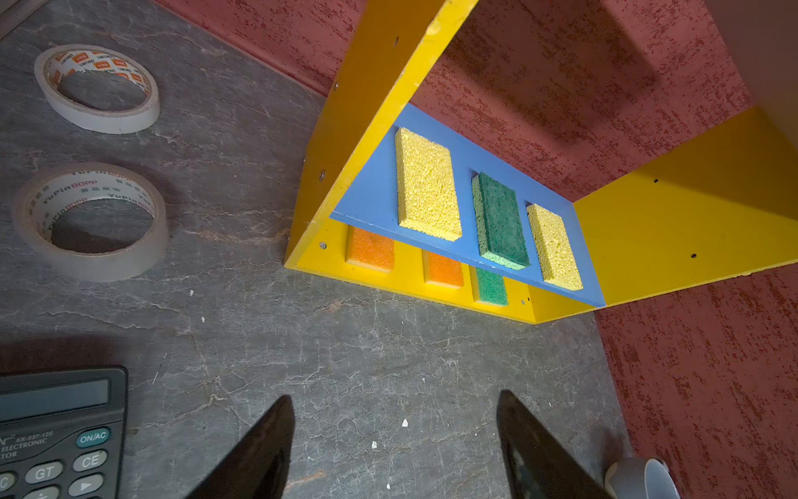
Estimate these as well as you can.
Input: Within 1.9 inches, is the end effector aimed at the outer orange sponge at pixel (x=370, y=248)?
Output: No
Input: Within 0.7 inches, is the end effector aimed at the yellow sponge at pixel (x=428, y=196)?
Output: No
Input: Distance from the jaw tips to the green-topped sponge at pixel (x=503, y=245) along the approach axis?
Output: The green-topped sponge at pixel (x=503, y=245): 9.8 inches.
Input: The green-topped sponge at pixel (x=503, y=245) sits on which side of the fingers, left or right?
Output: The answer is right.
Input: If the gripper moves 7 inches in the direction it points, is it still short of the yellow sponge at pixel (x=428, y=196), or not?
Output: Yes
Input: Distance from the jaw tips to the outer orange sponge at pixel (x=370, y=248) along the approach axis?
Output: Something like 11.6 inches.
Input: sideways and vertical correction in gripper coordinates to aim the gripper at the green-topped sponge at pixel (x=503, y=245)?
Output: It's 5.3 inches right and 2.5 inches down in the gripper's frame.
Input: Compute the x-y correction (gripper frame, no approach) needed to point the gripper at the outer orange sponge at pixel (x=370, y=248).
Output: Move 1.3 inches left and 3.6 inches down.
